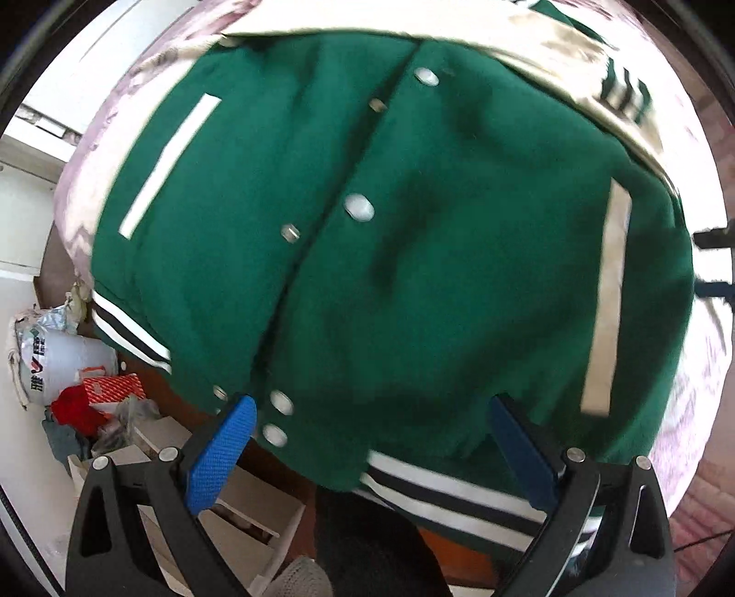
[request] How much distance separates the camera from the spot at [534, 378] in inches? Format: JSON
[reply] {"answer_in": 5.7}
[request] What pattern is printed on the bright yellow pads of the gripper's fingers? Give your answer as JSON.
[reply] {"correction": "The gripper's finger pads are blue, not yellow, and they have no clear printed pattern."}
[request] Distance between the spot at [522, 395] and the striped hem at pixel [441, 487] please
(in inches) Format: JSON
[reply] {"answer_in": 2.9}
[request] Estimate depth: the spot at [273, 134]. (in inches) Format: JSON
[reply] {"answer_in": 6.1}
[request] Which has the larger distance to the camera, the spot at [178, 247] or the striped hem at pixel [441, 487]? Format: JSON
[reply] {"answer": "spot at [178, 247]"}
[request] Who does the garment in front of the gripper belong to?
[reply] Can't tell from the photo.
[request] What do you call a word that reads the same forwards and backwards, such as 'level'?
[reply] It is called a palindrome.
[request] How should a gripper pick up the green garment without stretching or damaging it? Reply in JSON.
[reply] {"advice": "Pinch a fold of the fabric gently, avoid pulling on the fasteners, and lift slowly so it doesn't snag."}
